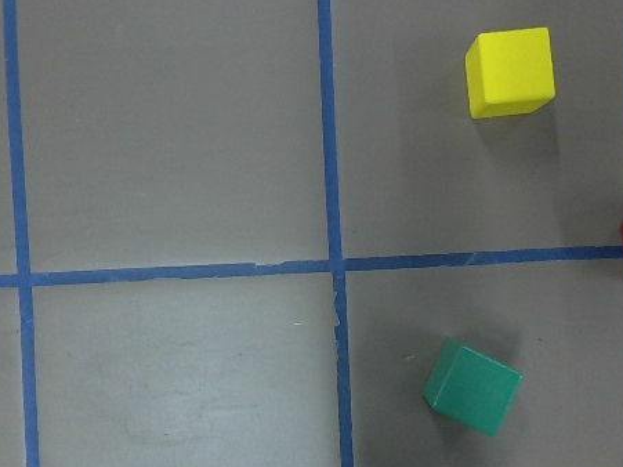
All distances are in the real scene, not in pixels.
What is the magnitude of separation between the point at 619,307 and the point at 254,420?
0.296m

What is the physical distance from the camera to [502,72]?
0.445m

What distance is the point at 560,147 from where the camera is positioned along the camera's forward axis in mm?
493

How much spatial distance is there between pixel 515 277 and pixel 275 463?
23.5cm

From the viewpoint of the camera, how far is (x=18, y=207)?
0.498 meters

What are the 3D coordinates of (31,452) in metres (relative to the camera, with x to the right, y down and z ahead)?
(-0.215, 0.168, 0.491)

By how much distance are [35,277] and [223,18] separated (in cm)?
24.4

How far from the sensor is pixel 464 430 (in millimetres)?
485

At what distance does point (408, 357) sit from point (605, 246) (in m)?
0.176

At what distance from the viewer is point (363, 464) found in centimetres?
48.6

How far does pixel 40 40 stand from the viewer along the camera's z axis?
503 millimetres

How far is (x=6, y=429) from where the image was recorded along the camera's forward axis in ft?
1.613

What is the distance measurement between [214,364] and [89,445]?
11.5cm

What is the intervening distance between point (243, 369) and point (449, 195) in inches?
8.17

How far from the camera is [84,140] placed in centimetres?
49.9

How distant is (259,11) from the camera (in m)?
0.500

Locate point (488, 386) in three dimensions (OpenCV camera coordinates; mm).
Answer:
(122, 106, 435)

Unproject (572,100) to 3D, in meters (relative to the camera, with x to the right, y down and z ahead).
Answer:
(0.202, -0.103, 0.494)
